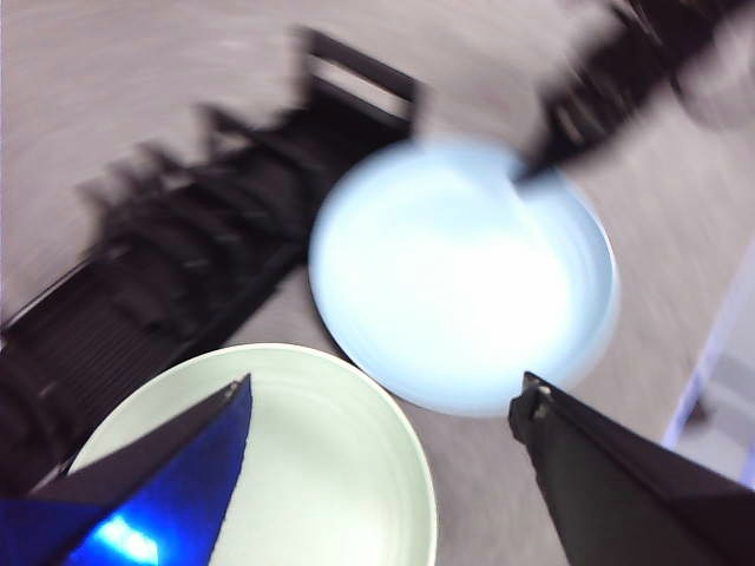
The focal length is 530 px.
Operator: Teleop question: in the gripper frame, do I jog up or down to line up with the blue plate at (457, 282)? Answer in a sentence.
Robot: It's down.
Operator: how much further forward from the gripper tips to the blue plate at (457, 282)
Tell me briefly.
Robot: Roughly 26.1cm ahead of the tips.
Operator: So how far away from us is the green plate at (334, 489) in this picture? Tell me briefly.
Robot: Somewhere near 8.0cm.
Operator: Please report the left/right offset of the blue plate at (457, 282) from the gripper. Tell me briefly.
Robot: Probably 5.0cm right.
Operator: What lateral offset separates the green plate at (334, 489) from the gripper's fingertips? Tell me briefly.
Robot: Looks like 0.9cm left.
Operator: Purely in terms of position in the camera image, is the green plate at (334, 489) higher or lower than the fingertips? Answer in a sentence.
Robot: In the camera image, the green plate at (334, 489) appears lower than the fingertips.
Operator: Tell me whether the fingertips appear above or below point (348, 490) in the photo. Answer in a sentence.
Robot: The fingertips appear above point (348, 490) in the photo.
